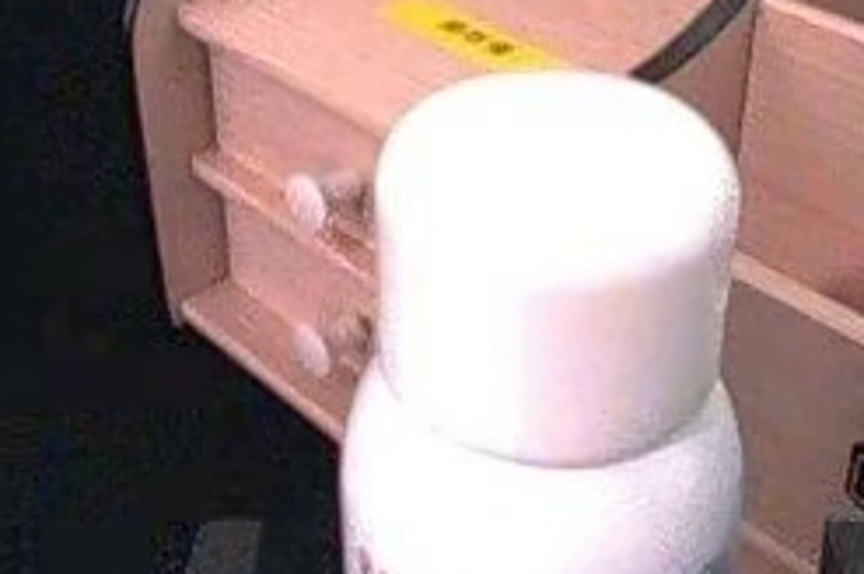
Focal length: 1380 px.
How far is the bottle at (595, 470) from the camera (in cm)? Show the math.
Real span ≈ 4.2 cm
Edge pixels: (341, 470), (739, 470)
Apparent span = 739 - 341 = 398 px
Distance from the camera = focal length × real span / apparent span = 1380 × 4.2 / 398 = 14.6 cm
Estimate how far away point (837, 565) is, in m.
0.153
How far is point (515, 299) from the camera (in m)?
0.123
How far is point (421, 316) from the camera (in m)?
0.130
